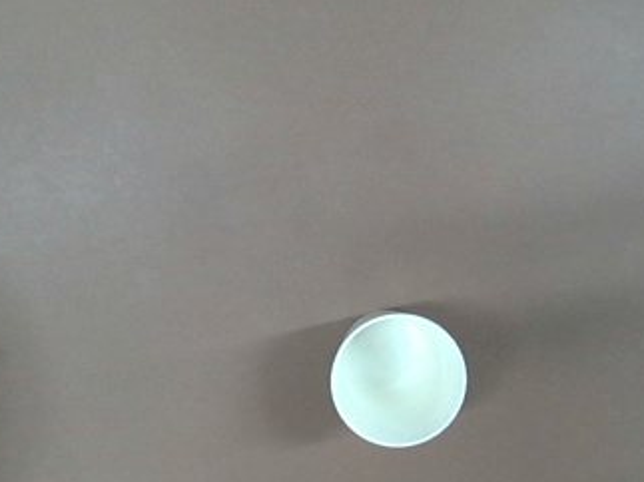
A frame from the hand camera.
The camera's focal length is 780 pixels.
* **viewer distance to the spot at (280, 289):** 51.0 centimetres
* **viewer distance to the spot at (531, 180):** 51.6 centimetres
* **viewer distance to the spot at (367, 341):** 50.3 centimetres
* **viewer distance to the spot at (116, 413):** 50.7 centimetres
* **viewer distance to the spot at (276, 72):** 50.2 centimetres
